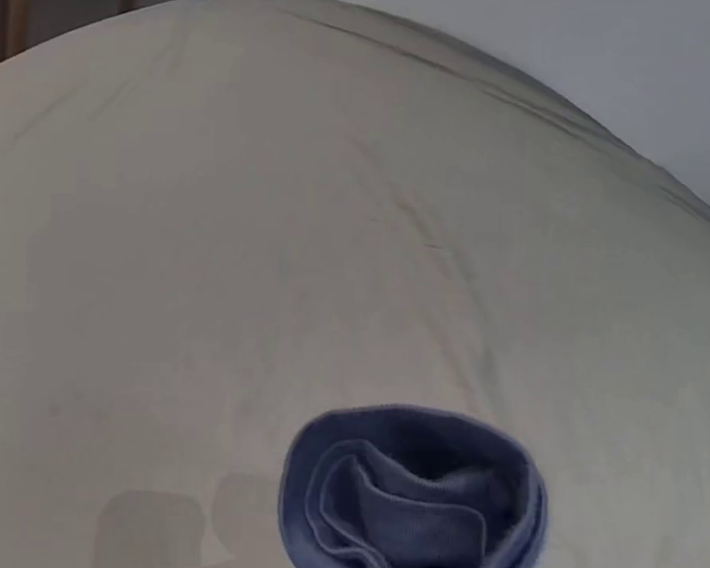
How far does point x=532, y=409 lie from the point of view of this shot in metres? Number only.
0.299
From this vantage point, how far off is point x=189, y=142 in metres? Number only.
0.420
Is the distance from the camera to point x=629, y=276 smaller than the distance from the camera to point x=453, y=300?
Nope
Depth-wise, point x=602, y=534 or point x=405, y=167: which comes first?
point x=602, y=534
Camera distance of point x=418, y=101 in metres? Number only.
0.690
Roughly how far is point x=189, y=142 from point x=405, y=167 in the actual scene in metres? Number only.
0.227
Point x=629, y=276 to point x=453, y=300, how far in metres? Number only.
0.319
